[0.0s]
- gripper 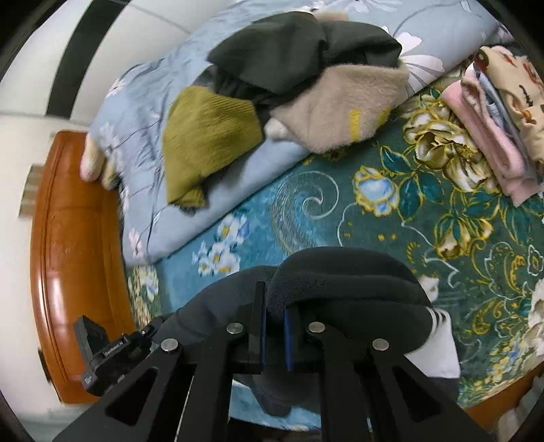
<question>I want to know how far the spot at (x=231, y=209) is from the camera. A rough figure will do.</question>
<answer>0.45 m</answer>
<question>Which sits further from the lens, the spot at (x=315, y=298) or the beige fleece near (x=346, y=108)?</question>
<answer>the beige fleece near (x=346, y=108)</answer>
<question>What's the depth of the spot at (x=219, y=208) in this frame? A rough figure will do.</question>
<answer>0.45 m</answer>
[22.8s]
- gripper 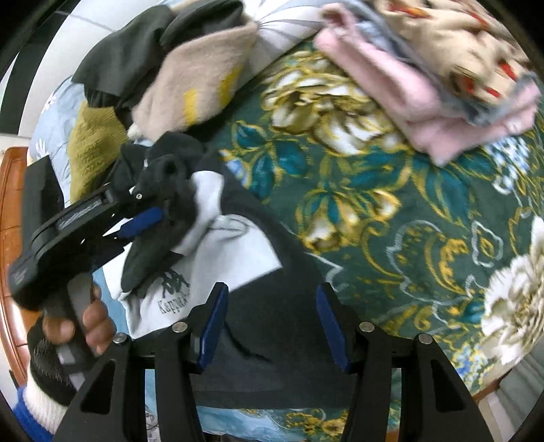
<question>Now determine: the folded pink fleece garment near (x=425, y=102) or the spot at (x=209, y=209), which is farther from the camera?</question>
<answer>the spot at (x=209, y=209)</answer>
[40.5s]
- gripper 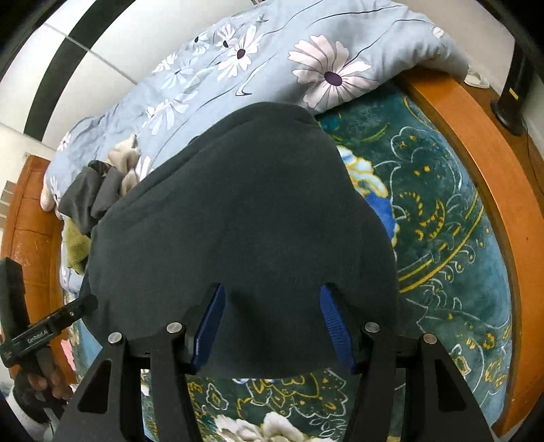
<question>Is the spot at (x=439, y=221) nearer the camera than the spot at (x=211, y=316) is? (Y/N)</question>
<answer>N</answer>
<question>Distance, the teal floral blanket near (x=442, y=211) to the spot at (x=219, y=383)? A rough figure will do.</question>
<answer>0.40 m</answer>
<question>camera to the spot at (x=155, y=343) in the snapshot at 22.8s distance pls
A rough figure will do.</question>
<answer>0.06 m</answer>
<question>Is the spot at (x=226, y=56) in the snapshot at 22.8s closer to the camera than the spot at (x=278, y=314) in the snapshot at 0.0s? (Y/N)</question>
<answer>N</answer>
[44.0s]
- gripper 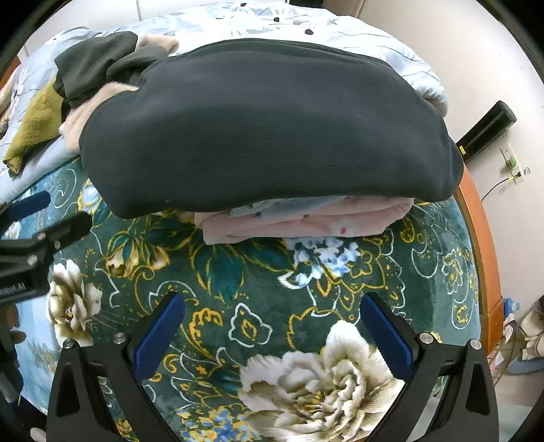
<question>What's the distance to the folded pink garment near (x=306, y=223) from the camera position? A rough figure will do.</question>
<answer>0.23 m</answer>
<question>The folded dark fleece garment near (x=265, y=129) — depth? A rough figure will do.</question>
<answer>0.12 m</answer>
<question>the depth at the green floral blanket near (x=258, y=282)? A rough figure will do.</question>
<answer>0.23 m</answer>
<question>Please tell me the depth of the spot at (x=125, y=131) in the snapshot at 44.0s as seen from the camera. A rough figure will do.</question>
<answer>0.11 m</answer>
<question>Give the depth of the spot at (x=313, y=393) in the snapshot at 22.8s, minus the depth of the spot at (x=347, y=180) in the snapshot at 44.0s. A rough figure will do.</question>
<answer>0.06 m</answer>
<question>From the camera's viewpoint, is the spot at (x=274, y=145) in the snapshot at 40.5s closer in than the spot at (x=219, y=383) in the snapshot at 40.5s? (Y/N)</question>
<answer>Y</answer>
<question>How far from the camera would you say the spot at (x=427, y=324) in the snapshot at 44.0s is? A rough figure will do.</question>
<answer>0.21 m</answer>
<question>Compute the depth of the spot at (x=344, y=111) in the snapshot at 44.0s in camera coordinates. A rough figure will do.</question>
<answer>0.13 m</answer>
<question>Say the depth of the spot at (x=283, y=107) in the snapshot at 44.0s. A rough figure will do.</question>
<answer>0.13 m</answer>
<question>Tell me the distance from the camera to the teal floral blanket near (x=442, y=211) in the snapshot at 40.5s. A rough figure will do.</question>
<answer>0.18 m</answer>
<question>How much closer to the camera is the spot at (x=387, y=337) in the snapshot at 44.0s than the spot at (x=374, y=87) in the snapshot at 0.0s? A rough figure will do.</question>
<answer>0.13 m</answer>
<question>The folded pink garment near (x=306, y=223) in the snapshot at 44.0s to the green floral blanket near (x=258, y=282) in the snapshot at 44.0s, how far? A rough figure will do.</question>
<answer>0.08 m</answer>
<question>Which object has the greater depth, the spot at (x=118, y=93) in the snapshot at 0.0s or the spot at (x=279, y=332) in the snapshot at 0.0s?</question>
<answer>the spot at (x=118, y=93) in the snapshot at 0.0s</answer>
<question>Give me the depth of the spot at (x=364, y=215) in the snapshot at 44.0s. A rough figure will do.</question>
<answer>0.23 m</answer>
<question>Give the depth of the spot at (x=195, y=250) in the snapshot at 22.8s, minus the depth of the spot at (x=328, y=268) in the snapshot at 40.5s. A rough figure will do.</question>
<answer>0.13 m</answer>
